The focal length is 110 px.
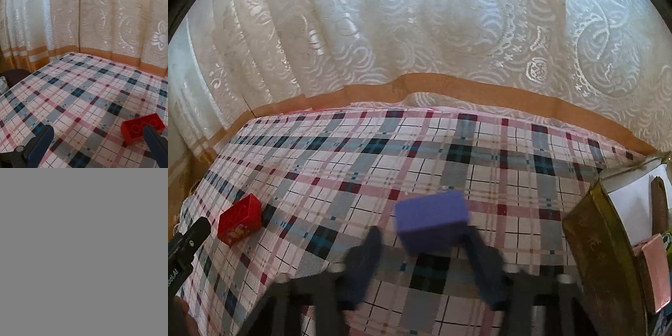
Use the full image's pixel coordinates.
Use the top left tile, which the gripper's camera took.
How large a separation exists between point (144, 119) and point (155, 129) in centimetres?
2.3

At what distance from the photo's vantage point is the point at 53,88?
24.0 centimetres

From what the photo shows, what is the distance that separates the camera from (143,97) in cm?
19.9

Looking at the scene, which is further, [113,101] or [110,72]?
[110,72]

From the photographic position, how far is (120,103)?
0.19 metres

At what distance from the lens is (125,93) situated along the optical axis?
0.21 meters

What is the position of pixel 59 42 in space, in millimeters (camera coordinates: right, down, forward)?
(-102, -171, 412)

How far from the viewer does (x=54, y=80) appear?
26.6 cm

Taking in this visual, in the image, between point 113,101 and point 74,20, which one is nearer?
point 113,101

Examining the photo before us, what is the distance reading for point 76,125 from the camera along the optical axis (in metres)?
0.16

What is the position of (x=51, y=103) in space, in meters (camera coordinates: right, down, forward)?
(-0.063, 0.037, 0.201)

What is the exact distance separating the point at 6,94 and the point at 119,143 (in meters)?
0.29

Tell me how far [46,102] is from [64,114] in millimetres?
52

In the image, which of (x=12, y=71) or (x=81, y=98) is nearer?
(x=81, y=98)

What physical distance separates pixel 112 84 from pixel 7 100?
0.26 metres

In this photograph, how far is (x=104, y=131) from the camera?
0.481ft

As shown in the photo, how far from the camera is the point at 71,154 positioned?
4.77 inches
